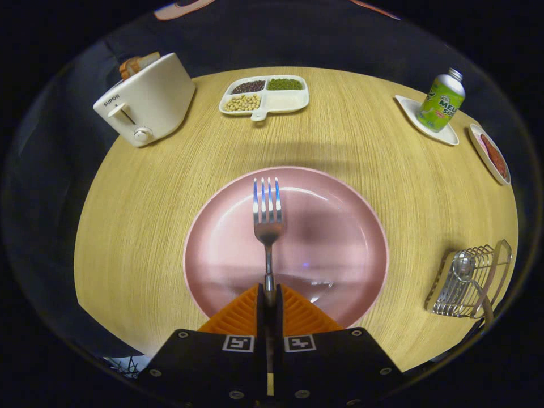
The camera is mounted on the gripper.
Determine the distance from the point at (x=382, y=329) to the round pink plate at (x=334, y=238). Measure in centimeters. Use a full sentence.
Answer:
The distance from the point at (x=382, y=329) to the round pink plate at (x=334, y=238) is 15.0 centimeters.
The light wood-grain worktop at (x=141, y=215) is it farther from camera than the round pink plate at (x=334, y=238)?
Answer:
yep
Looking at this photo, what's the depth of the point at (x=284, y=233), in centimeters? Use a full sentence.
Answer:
The camera is separated from the point at (x=284, y=233) by 19.3 centimeters.
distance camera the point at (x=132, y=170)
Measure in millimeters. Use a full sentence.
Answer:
Measured from the camera, the point at (x=132, y=170) is 270 millimeters away.
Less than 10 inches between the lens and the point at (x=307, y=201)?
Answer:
yep
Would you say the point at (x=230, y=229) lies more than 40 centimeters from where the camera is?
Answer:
nope
